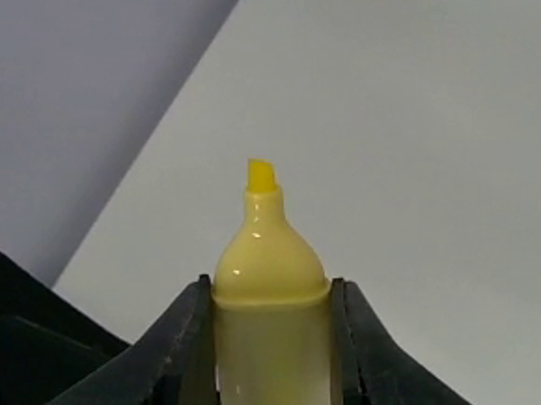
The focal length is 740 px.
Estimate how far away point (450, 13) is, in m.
0.460
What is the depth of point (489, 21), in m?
0.438
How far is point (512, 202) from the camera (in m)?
0.382
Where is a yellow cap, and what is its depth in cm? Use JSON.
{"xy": [271, 265], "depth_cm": 13.7}
